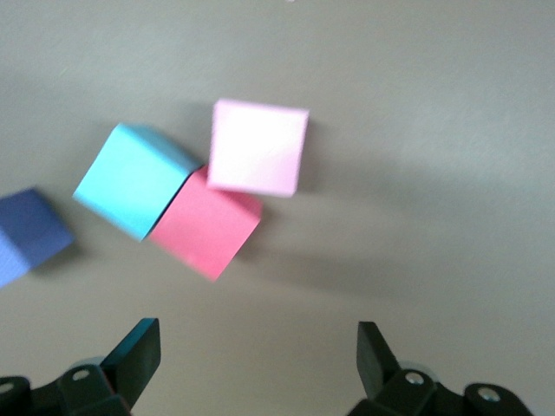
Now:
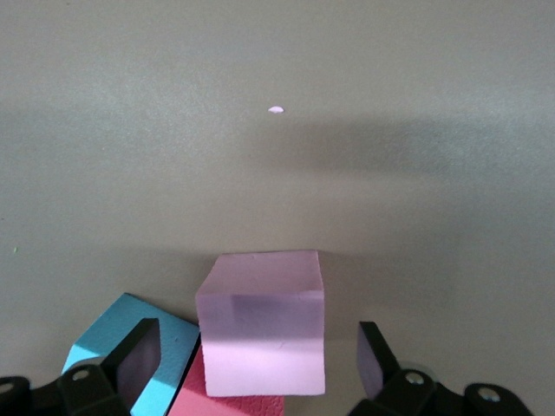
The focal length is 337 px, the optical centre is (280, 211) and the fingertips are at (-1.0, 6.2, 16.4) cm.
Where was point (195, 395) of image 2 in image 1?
[198, 186]
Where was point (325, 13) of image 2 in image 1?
out of view
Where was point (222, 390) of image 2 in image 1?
[222, 178]
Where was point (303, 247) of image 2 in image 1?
[297, 105]
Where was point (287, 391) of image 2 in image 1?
[268, 188]
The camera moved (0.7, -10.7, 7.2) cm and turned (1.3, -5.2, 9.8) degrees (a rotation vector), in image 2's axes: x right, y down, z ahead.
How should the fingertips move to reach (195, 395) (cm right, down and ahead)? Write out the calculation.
Match in image 1: (198, 186)
Lens distortion: small
Corrected for the turn = (198, 186) rotated by (-1.3, 5.2, -9.8) degrees = (227, 205)
Parallax in y = 205 - 395 = -190 px
Pixels from centre = 205 - 211 = -6 px
Depth = (focal length * move down - pixels from centre * move ahead) / parallax = (337 * (-10.7) - (-6) * 7.2) / (-190) = (-3605.9 - (-43.2)) / (-190) = -3562.7 / (-190) = 18.8 cm
Right of the camera = (x - centre x) * depth / focal length = (195 - 280) * 18.8 / 337 = -4.7 cm
Down from the camera = (y - centre y) * depth / focal length = (395 - 211) * 18.8 / 337 = 10.3 cm
Offset = (right, down, depth) - fingertips = (-4.7, 10.3, 18.8) - (-1.0, 6.2, 16.4) = (-3.7, 4.1, 2.4) cm
Between the fingers? no
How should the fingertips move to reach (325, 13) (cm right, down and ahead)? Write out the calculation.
Match in image 1: out of view, so can't triangulate
Estimated depth ~ 18.8 cm
Right of the camera ~ 2.6 cm
Down from the camera ~ -11.2 cm
Offset = (right, down, depth) - fingertips = (2.6, -11.2, 18.8) - (-1.0, 6.2, 16.4) = (3.6, -17.4, 2.4) cm
Between the fingers? no
